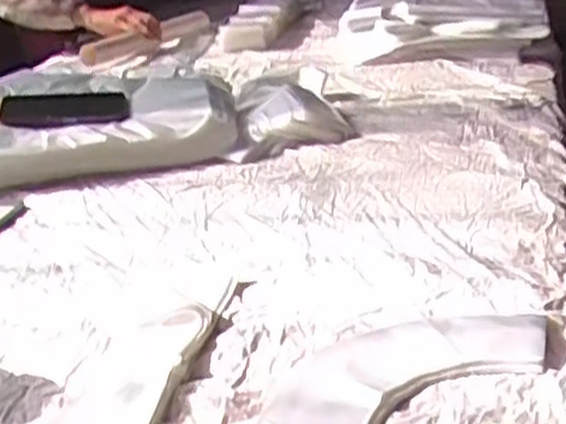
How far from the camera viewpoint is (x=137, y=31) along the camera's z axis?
1499 millimetres

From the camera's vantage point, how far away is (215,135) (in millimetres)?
993

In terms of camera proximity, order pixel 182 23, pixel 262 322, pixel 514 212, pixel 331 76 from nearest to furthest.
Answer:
1. pixel 262 322
2. pixel 514 212
3. pixel 331 76
4. pixel 182 23

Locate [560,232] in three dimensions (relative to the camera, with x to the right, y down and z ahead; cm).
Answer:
(26.0, 1.9, 75.5)

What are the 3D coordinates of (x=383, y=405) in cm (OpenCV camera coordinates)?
(6.8, 13.1, 54.4)

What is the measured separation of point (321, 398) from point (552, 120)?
62.9cm

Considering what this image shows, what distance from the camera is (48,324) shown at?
69.3 cm

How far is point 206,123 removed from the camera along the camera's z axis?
0.989m

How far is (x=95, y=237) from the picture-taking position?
83.3 cm

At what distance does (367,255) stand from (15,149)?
0.471 meters

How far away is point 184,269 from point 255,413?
8.81 inches

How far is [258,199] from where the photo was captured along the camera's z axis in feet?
2.852

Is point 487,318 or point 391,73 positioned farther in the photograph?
point 391,73

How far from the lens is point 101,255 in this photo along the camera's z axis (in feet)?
2.616

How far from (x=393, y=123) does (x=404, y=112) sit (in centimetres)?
5.9

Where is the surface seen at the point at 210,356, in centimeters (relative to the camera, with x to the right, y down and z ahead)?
(-5.6, 11.2, 62.2)

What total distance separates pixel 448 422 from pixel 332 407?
0.078 m

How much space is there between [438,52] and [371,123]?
40.5 cm

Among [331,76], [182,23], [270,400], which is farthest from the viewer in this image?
[182,23]

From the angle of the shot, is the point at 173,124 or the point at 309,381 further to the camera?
the point at 173,124

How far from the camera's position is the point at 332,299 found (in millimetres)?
675

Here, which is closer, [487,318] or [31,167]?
[487,318]

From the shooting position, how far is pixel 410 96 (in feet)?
3.808
